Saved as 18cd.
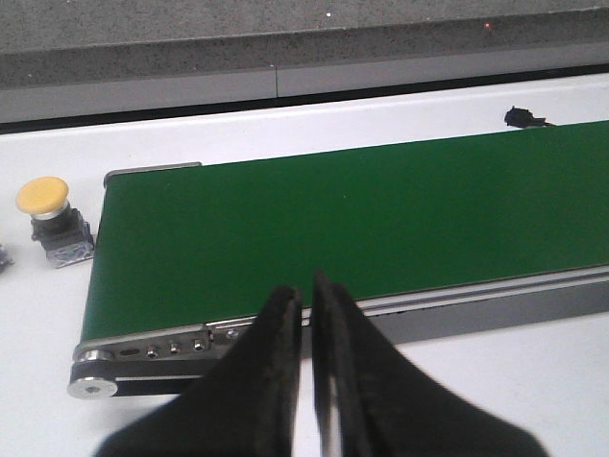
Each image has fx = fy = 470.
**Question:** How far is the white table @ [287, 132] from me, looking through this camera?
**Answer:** The camera sees the white table @ [287, 132] at a depth of 54 cm.

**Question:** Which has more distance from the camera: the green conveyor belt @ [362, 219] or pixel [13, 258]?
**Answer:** Checking pixel [13, 258] against the green conveyor belt @ [362, 219], the farther from the camera turns out to be pixel [13, 258].

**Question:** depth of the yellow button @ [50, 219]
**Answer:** From the viewpoint of this photo, the yellow button @ [50, 219] is 38 cm away.

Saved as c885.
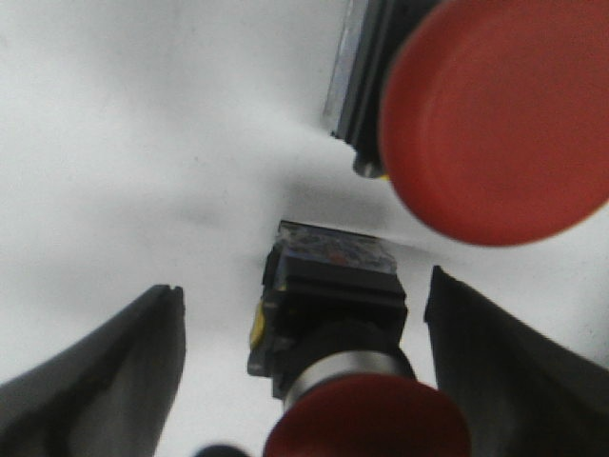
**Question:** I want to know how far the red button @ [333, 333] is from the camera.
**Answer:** Relative to the camera, the red button @ [333, 333] sits at a depth of 10 cm.

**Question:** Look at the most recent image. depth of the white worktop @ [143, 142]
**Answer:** The z-distance from the camera to the white worktop @ [143, 142] is 14 cm.

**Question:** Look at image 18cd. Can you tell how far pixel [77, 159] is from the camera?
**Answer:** Relative to the camera, pixel [77, 159] sits at a depth of 50 cm.

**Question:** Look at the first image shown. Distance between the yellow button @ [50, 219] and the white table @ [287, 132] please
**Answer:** The yellow button @ [50, 219] and the white table @ [287, 132] sit about 26 cm from each other.

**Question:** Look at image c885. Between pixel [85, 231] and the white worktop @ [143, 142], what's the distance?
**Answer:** The distance separating pixel [85, 231] and the white worktop @ [143, 142] is roughly 3 cm.

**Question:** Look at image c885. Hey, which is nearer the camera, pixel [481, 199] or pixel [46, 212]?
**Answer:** Comparing how far pixel [481, 199] and pixel [46, 212] are from the camera, the nearer is pixel [481, 199].

